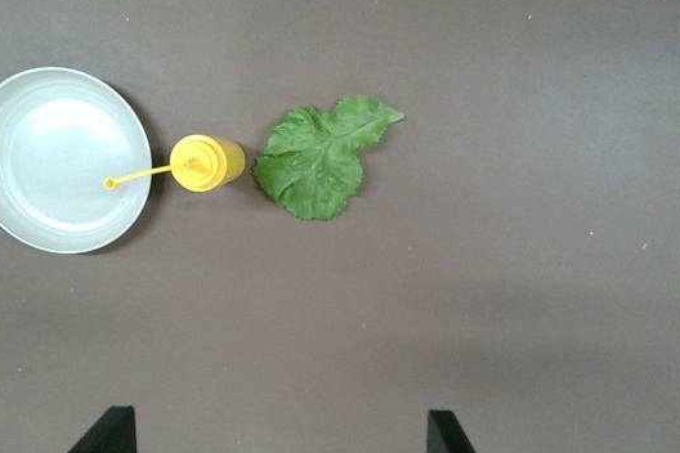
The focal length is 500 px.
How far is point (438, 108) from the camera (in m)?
0.547
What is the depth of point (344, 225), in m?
0.570
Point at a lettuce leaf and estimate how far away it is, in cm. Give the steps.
Location: (308, 167)
Edges: (284, 208), (354, 96)
Apparent size = √((354 − 284)² + (208 − 96)²) = 132 px
Real size ≈ 14.3 cm
Depth = focal length × real size ÷ apparent size = 500 × 14.3 ÷ 132 = 54.2 cm
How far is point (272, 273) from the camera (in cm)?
58.0
